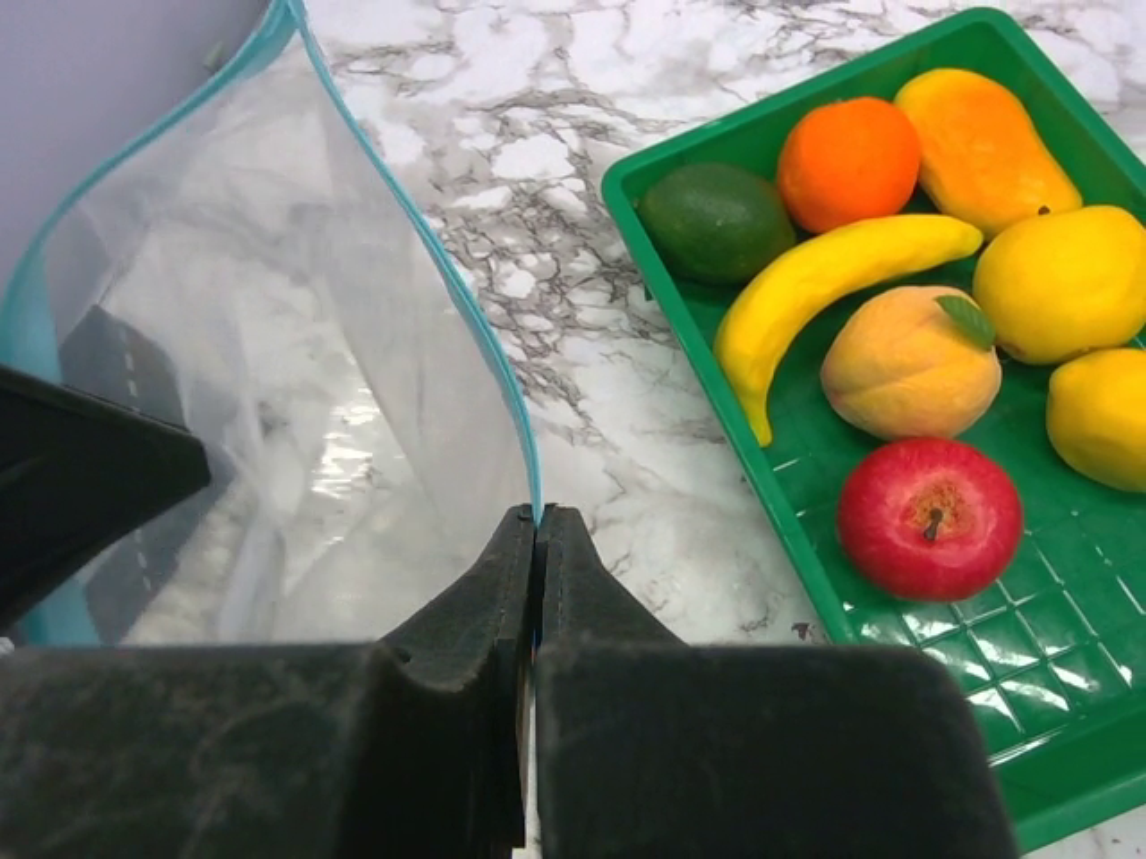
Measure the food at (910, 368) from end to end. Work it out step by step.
True size ≈ 7.1 cm
Edges: (908, 286), (913, 435)
Size in the image = sqrt((913 - 908)^2 + (435 - 286)^2) = 149 px
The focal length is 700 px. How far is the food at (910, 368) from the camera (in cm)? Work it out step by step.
Depth = focal length * true size / size in the image = 700 * 7.1 / 149 = 33.4 cm
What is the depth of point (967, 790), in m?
0.029
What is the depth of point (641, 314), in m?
0.431
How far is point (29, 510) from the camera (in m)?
0.128
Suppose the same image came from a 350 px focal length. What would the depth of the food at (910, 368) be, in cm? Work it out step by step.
Depth = focal length * true size / size in the image = 350 * 7.1 / 149 = 16.7 cm
